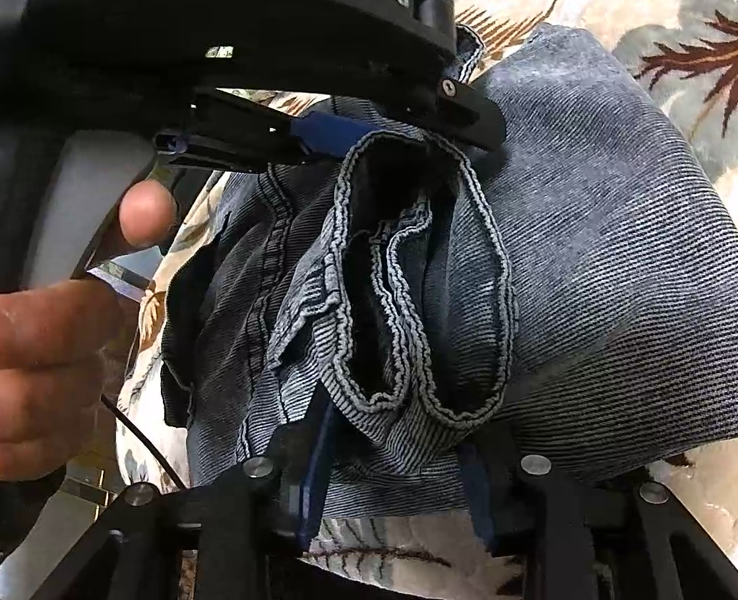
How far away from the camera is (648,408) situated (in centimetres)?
7.6

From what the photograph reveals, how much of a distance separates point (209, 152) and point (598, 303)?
13.8cm

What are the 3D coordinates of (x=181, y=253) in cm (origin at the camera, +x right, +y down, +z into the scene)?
(-28.8, -6.8, 57.1)

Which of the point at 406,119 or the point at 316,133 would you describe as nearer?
the point at 406,119

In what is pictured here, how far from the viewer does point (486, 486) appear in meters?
0.076

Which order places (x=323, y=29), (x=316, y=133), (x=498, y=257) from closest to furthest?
(x=323, y=29) < (x=498, y=257) < (x=316, y=133)

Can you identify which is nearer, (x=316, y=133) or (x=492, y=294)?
(x=492, y=294)

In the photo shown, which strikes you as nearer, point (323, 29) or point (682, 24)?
point (323, 29)

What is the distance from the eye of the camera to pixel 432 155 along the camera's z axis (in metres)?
0.130

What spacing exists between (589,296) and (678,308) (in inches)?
0.97

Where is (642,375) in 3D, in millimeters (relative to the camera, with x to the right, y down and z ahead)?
(64, 19, 79)

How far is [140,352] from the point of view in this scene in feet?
1.865

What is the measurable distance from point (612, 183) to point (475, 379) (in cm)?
7.0

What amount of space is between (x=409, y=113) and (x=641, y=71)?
0.365 feet

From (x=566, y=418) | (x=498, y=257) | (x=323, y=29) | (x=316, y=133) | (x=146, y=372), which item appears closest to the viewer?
(x=323, y=29)

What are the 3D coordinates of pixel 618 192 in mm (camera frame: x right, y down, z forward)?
(71, -30, 97)

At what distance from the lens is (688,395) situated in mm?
70

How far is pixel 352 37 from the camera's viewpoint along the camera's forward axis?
0.070 metres

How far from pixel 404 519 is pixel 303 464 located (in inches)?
3.37

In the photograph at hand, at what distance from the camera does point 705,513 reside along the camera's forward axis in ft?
0.227

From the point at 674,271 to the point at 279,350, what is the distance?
11.3 centimetres

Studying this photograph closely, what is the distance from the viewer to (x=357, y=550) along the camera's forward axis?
16.6 centimetres

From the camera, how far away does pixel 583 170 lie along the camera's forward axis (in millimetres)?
108
